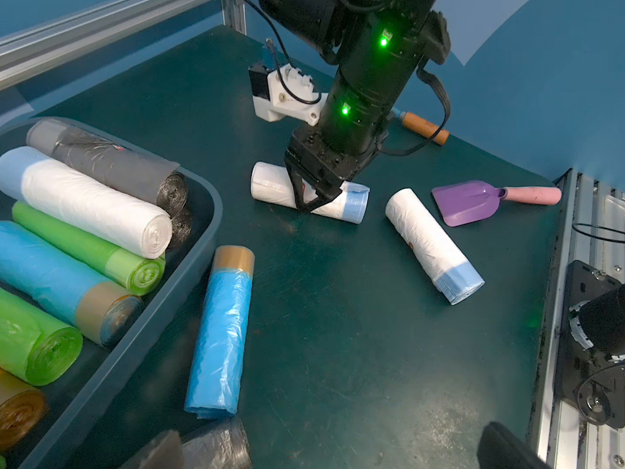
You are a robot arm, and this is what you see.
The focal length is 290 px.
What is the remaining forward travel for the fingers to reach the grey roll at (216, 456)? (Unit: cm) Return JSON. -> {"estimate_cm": 6.9}
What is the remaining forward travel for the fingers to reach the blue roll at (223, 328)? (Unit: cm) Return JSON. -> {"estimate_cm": 14.5}
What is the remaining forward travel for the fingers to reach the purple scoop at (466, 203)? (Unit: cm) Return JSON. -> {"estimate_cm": 34.5}
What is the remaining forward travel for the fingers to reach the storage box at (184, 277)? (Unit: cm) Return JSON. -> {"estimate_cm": 15.6}
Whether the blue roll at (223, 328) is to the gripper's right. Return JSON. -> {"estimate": false}
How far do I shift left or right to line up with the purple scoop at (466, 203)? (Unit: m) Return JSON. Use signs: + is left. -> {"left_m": -0.197}
